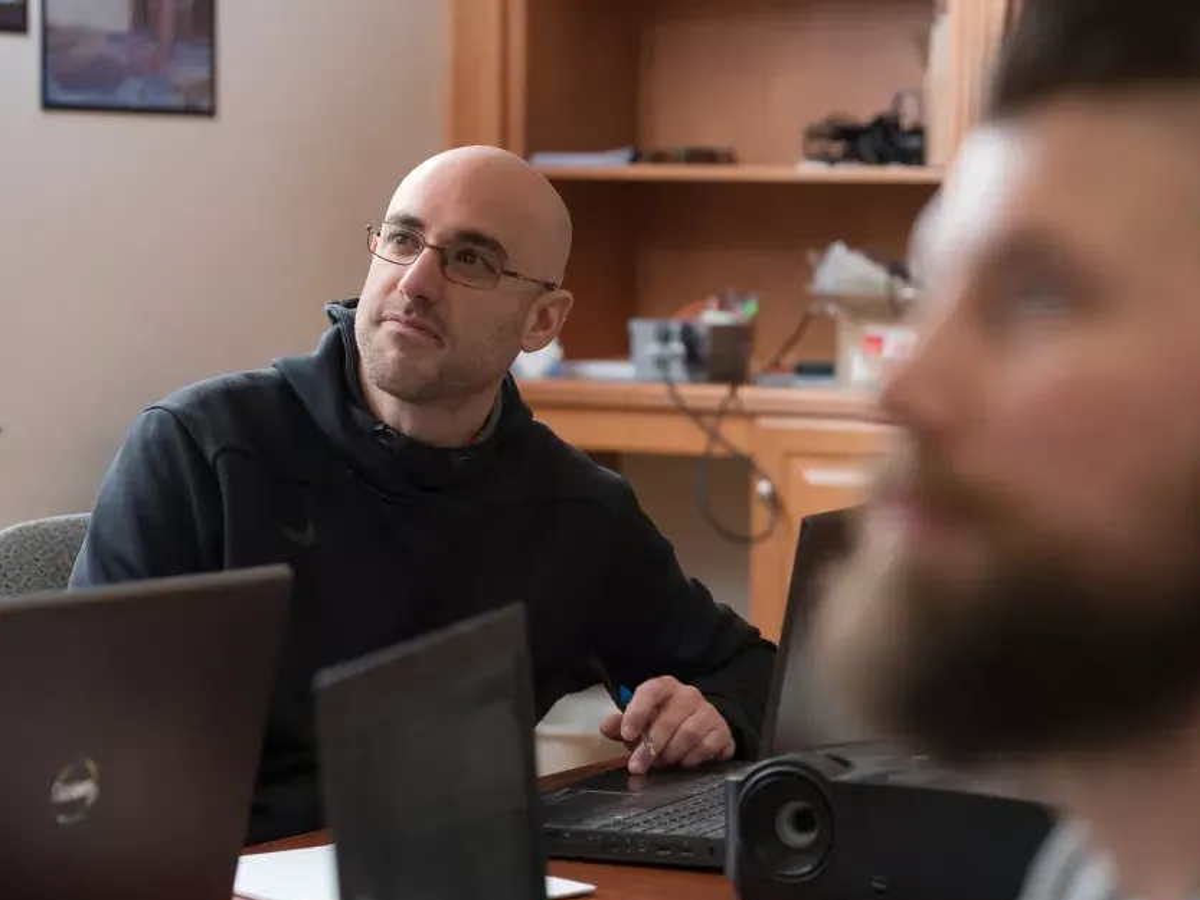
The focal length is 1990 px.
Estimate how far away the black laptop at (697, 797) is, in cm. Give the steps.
Edge pixels: (852, 519), (545, 847)
Physical size ≈ 37.3 cm
Size in the image = sqrt((852 - 545)^2 + (847 - 519)^2) = 449 px
Distance from the camera = focal length * physical size / size in the image = 1990 * 37.3 / 449 = 165.3 cm
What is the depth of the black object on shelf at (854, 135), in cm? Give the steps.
Edge pixels: (803, 132), (924, 132)
Physical size ≈ 21.4 cm
Size in the image = 924 - 803 = 121 px
Distance from the camera = focal length * physical size / size in the image = 1990 * 21.4 / 121 = 352.0 cm
